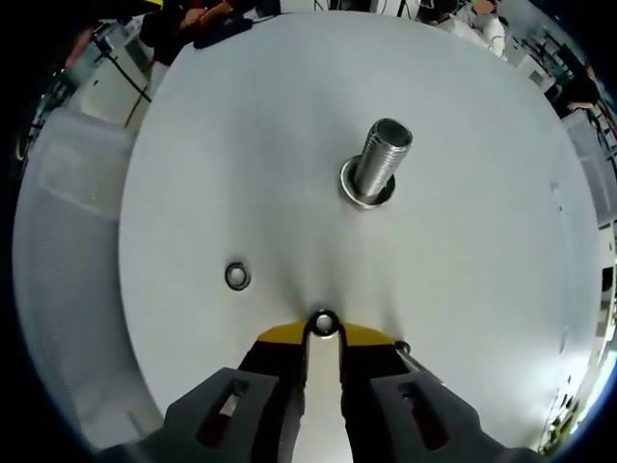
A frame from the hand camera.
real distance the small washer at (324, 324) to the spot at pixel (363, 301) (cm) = 2.9
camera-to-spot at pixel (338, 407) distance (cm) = 11.0
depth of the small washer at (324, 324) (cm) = 12.1
